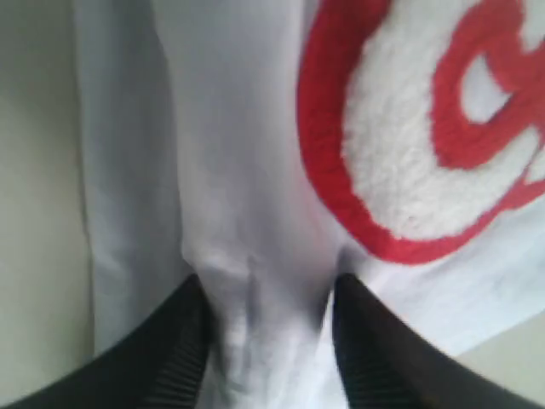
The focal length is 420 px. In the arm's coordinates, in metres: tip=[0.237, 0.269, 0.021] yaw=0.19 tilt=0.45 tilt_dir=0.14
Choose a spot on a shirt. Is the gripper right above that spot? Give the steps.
Shirt: at (238, 171)
Where the gripper would land: (270, 297)
Error right in the image: about -0.009 m
Error up in the image: about 0.038 m
Image right, in the arm's axes = (cos(yaw), sin(yaw)) = (cos(0.19), sin(0.19)) = (0.982, 0.189)
Image up, in the arm's axes = (-sin(yaw), cos(yaw)) = (-0.189, 0.982)
Move = error right * image right + error up * image up = -0.009 * (0.982, 0.189) + 0.038 * (-0.189, 0.982) = (-0.016, 0.036) m
New position = tip + move = (0.237, 0.269) + (-0.016, 0.036) = (0.221, 0.305) m
Distance to move = sqrt((-0.016)^2 + 0.036^2) = 0.039 m
Lined up (within 0.02 m)? 0.039 >= 0.02, so no
